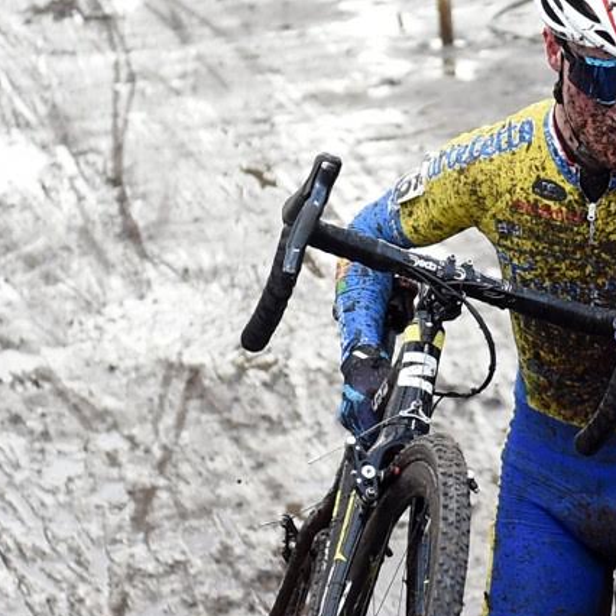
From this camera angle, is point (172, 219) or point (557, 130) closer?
point (557, 130)

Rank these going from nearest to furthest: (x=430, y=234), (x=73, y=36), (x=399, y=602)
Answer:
(x=430, y=234), (x=399, y=602), (x=73, y=36)

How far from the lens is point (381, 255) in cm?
832

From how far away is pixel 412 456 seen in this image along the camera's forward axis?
816 centimetres

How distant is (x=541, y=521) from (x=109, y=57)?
1458cm

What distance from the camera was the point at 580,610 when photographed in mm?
8998

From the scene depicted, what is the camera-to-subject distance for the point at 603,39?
8.20 metres

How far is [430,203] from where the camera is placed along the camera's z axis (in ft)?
30.8

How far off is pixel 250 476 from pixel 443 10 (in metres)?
8.15

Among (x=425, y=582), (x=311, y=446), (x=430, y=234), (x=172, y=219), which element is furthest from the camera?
(x=172, y=219)

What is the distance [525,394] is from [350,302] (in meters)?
0.66

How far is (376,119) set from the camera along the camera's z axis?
22.0 metres

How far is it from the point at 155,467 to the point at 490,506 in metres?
1.46

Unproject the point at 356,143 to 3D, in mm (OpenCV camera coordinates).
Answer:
(267, -901, 21384)

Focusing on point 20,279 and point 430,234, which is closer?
point 430,234

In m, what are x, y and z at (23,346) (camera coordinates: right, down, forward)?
(-1.30, 0.18, 17.81)

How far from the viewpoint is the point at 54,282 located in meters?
18.9

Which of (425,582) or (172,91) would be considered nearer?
(425,582)

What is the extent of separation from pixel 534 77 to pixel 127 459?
7.16 m

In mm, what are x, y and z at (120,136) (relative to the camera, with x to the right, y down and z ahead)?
(-1038, -949, 21635)

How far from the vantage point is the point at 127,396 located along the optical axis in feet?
55.9

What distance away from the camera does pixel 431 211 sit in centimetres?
940

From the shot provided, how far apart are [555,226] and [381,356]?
0.50m
